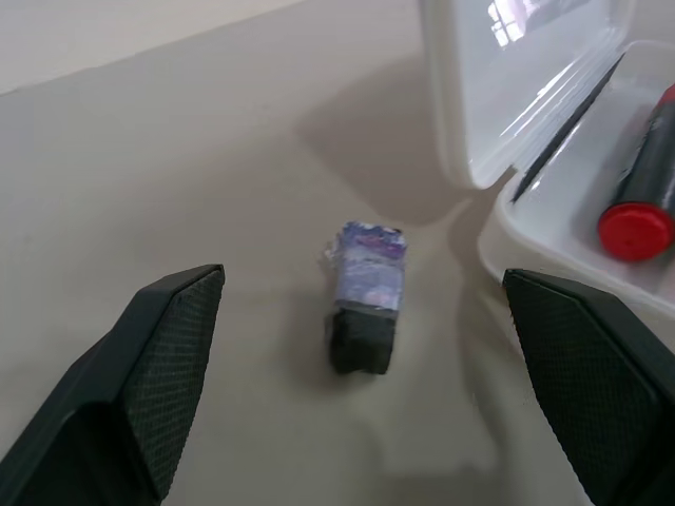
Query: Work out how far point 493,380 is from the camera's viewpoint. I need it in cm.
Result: 10.9 centimeters
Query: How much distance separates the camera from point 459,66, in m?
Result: 0.093 meters
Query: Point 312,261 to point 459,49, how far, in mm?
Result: 72 millimeters
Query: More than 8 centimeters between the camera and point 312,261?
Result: Yes
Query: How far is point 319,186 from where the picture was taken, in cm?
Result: 15.8 centimeters
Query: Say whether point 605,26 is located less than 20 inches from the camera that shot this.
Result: Yes
